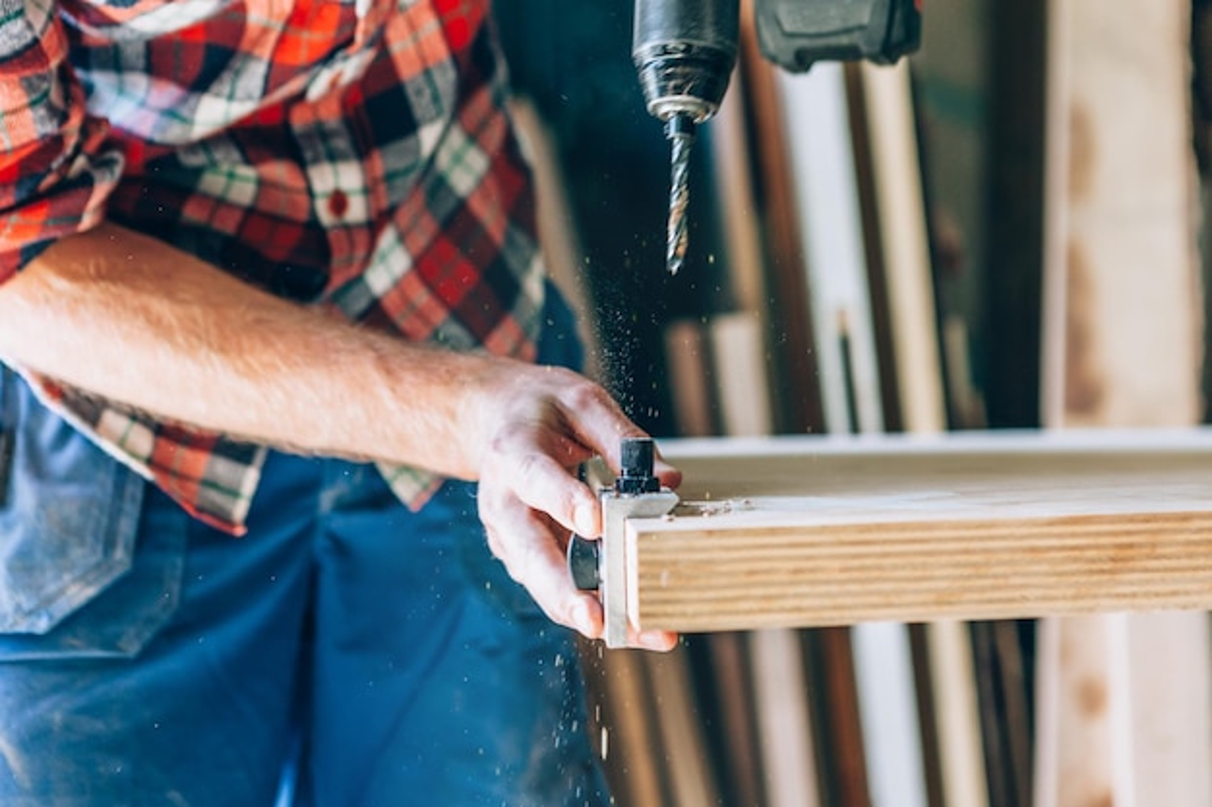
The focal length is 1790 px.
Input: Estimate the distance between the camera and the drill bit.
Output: The depth is 36.2 in.
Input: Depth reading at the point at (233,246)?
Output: Approximately 51.2 in.
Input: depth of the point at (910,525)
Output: The depth is 32.6 in.
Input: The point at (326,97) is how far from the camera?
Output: About 50.9 in from the camera.
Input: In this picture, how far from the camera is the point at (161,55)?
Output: The camera is 47.0 in from the point at (161,55).
